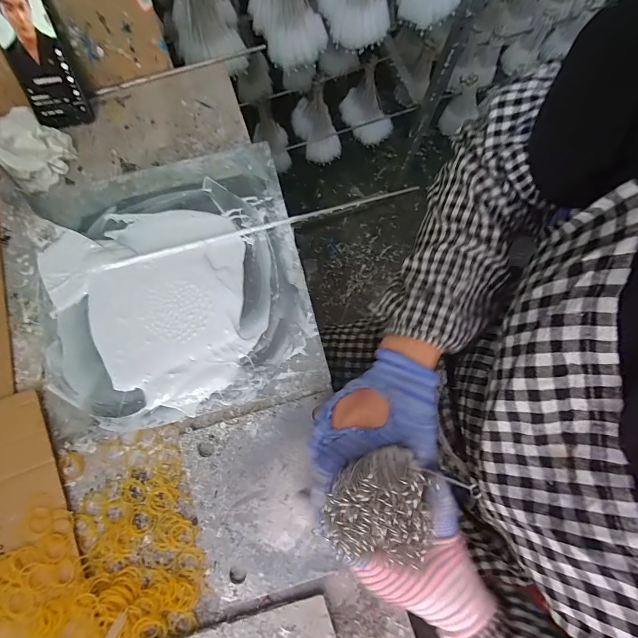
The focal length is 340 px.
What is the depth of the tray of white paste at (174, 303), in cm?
44.4
